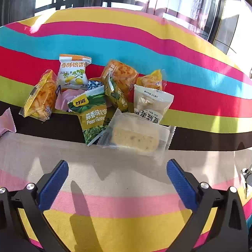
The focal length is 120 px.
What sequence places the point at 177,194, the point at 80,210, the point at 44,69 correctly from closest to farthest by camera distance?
the point at 80,210 → the point at 177,194 → the point at 44,69

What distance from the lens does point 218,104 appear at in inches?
9.04

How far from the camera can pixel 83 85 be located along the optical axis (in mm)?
180

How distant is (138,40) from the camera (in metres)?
0.201

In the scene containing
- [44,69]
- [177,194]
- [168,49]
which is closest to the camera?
[177,194]

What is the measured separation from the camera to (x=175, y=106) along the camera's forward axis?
8.56 inches

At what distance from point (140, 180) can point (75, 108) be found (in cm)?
11.0

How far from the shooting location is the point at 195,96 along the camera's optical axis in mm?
231

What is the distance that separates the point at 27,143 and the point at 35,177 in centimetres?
5.0

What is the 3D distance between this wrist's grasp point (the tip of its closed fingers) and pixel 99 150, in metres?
0.024

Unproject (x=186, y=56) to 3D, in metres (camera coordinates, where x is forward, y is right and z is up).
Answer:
(0.223, 0.145, 0.162)

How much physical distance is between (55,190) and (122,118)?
10.2 centimetres

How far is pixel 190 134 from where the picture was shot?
0.597 ft

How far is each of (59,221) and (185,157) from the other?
0.569ft

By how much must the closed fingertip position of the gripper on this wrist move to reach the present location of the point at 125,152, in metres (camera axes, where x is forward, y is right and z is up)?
(0.010, 0.008, 0.005)

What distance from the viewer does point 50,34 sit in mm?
162

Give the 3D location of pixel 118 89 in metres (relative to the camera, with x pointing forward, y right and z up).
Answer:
(0.163, -0.010, 0.052)

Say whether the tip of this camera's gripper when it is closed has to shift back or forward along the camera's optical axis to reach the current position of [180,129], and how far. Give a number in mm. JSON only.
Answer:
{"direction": "forward", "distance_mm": 55}

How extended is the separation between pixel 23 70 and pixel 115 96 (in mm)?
184

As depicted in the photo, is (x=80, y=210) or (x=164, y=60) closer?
(x=80, y=210)

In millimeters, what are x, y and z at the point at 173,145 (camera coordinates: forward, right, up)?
(160, 68, -28)

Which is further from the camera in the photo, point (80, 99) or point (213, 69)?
point (213, 69)

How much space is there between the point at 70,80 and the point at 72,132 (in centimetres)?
8.7

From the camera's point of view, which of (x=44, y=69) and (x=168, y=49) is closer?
(x=44, y=69)

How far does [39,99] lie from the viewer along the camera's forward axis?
0.119m

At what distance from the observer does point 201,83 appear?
0.236 meters

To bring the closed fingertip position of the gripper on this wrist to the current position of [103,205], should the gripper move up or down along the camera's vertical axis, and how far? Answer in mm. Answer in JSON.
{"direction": "down", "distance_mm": 41}
